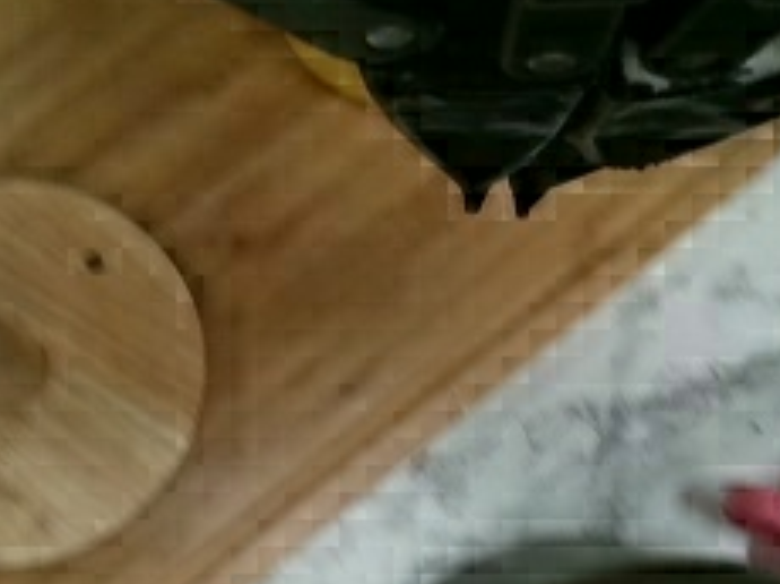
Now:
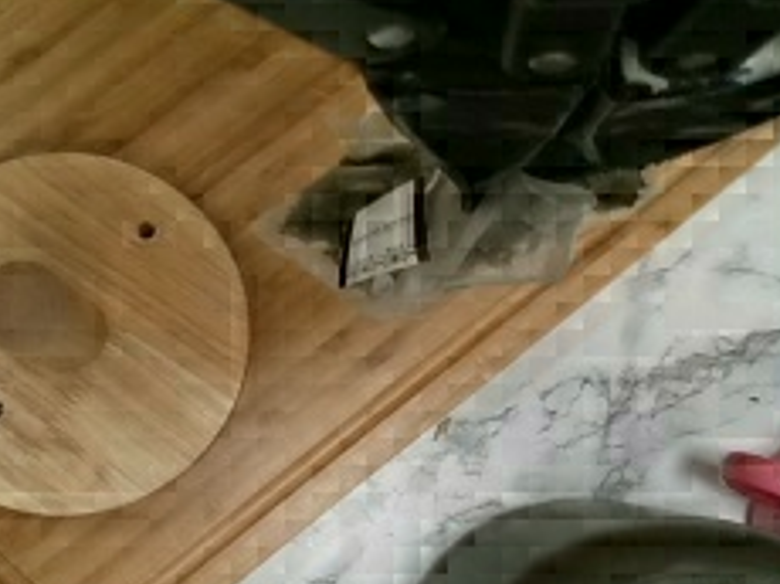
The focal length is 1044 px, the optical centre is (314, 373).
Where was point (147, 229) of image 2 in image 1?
[93, 257]
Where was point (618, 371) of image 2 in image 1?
[608, 400]
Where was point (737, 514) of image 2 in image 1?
[737, 545]
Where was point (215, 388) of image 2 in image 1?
[167, 427]
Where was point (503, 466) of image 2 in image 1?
[485, 504]
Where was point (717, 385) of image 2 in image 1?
[715, 413]
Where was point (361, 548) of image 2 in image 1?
out of view
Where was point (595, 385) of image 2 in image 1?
[583, 415]
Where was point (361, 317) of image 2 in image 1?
[334, 344]
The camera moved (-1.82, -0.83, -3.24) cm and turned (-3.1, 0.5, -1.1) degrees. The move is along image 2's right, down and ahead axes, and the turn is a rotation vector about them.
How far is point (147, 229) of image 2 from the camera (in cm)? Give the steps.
In image 1: (93, 257)
Lens distortion: small
With the camera's turn undone = (93, 257) rotated by (3.1, -0.5, 1.1) degrees = (85, 195)
Disparity in x = 85 − 147 = -62 px
Pixels from centre = 85 − 314 = -229 px
Depth = (focal length × move right − pixels from centre × move ahead) ÷ disparity = (1044 × (-1.82) − (-229) × (-3.24)) ÷ (-62) = (-1900.08 − 741.96) ÷ (-62) = -2642.04 ÷ (-62) = 42.6 cm
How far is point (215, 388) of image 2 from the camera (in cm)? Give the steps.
In image 1: (167, 427)
Lens distortion: small
With the camera's turn undone = (167, 427) rotated by (3.1, -0.5, 1.1) degrees = (157, 368)
Disparity in x = 157 − 215 = -58 px
Pixels from centre = 157 − 314 = -157 px
Depth = (focal length × move right − pixels from centre × move ahead) ÷ disparity = (1044 × (-1.82) − (-157) × (-3.24)) ÷ (-58) = (-1900.08 − 508.68) ÷ (-58) = -2408.76 ÷ (-58) = 41.5 cm
